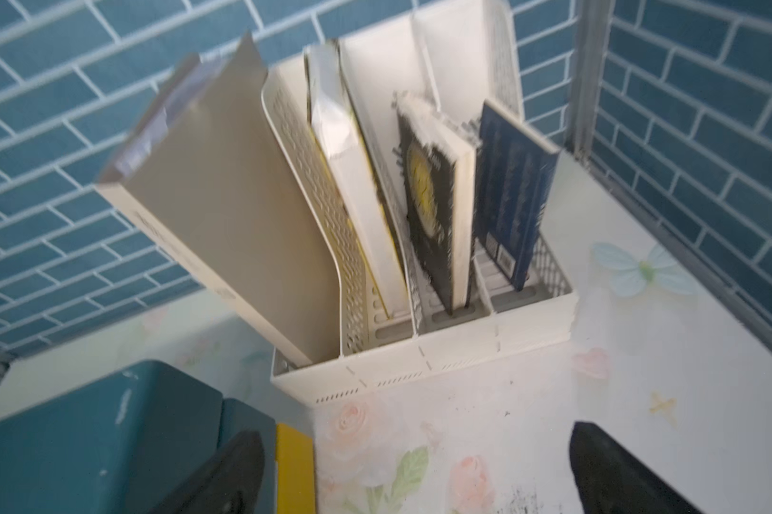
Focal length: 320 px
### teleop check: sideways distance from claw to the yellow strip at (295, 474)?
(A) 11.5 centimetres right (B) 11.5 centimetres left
B

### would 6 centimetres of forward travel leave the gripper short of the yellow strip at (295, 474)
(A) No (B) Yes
B

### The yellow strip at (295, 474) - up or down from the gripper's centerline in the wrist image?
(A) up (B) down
B

